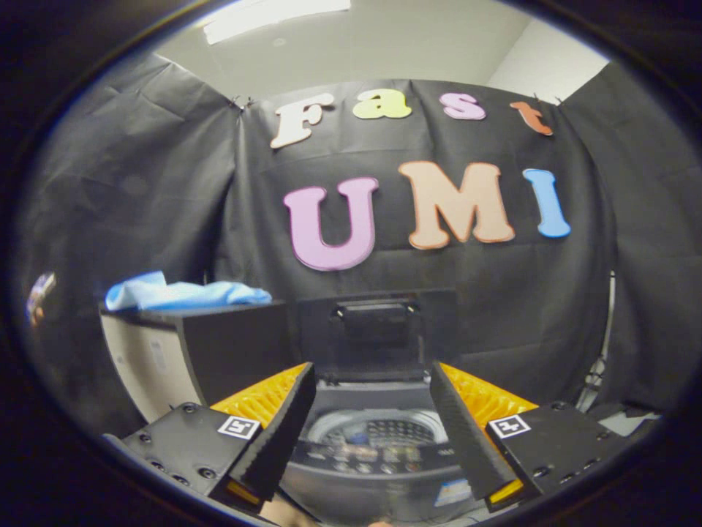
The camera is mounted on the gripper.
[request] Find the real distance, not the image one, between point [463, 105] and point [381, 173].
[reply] 51.0 centimeters.
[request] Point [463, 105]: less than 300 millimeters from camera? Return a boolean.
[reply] False
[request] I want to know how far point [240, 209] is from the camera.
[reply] 79.5 centimeters.
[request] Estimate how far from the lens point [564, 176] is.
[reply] 55.5 centimeters.
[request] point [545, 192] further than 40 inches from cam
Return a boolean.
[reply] False
